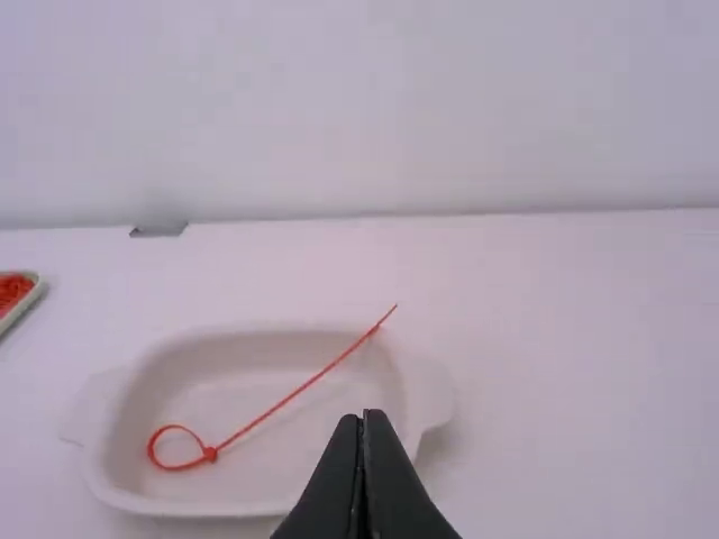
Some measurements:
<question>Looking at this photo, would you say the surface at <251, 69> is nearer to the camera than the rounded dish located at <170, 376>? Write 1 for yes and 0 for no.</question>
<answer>0</answer>
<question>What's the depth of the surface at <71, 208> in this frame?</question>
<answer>0.569m</answer>
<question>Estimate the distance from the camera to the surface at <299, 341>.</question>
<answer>0.339m</answer>
